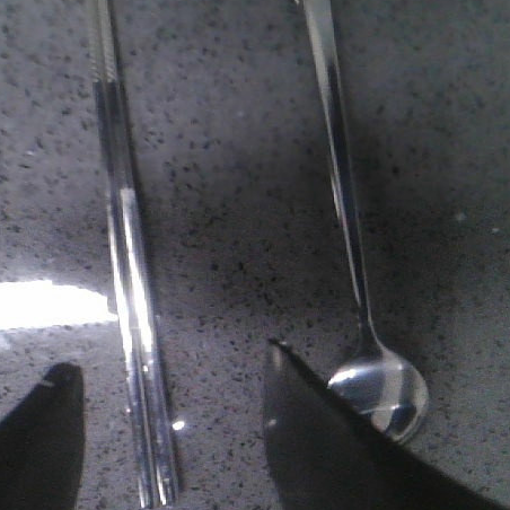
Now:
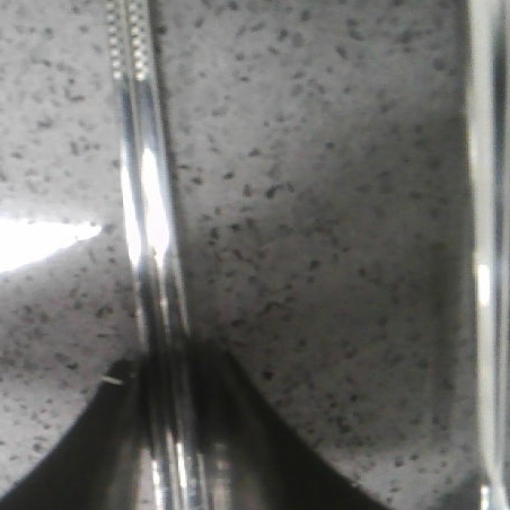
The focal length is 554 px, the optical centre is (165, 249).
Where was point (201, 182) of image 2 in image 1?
[162, 141]
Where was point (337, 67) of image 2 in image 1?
[239, 67]
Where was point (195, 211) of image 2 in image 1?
[160, 160]
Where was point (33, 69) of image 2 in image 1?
[58, 80]
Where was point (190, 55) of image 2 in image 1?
[151, 66]
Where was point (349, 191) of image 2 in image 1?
[254, 141]
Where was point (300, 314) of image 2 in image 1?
[233, 223]
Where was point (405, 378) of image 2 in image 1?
[306, 264]
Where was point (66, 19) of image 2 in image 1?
[77, 50]
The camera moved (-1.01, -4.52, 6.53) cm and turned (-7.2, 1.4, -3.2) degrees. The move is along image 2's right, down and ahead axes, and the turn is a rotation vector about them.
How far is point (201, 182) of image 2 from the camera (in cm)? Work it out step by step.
Same point in image 1: (162, 141)
Lens distortion: small
With the camera's turn undone = (162, 141) rotated by (7.2, -1.4, 3.2) degrees = (156, 66)
Disparity in y = 66 - 182 = -116 px
Pixels from centre = 66 - 249 = -183 px
Depth = (focal length × move down - pixels from centre × move ahead) / disparity = (554 × (-4.52) - (-183) × 6.53) / (-116) = (-2504.08 - (-1194.99)) / (-116) = -1309.09 / (-116) = 11.3 cm
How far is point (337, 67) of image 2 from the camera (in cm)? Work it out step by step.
Same point in image 1: (239, 67)
Lens distortion: small
With the camera's turn undone = (239, 67) rotated by (7.2, -1.4, 3.2) degrees = (241, -9)
Disparity in x = 241 - 337 = -96 px
Pixels from centre = 241 - 165 = 76 px
Depth = (focal length × move right - pixels from centre × move ahead) / disparity = (554 × (-1.01) - 76 × 6.53) / (-96) = (-559.54 - 496.28) / (-96) = -1055.82 / (-96) = 11.0 cm
